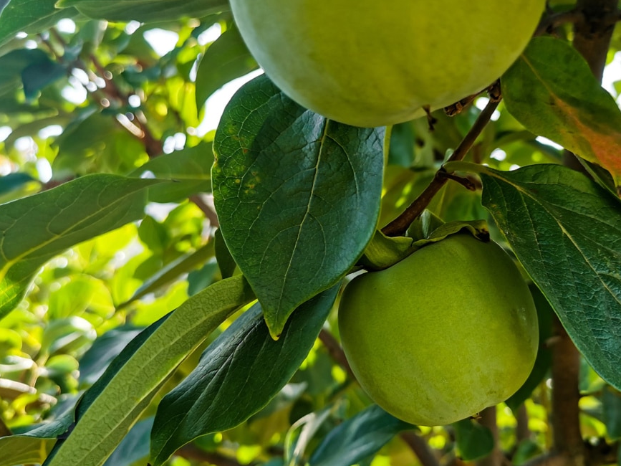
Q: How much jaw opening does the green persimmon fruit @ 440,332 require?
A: 0.060 m
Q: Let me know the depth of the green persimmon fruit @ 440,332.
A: 0.308 m
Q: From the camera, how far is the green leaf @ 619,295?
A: 0.314 m
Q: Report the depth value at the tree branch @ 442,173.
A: 0.358 m
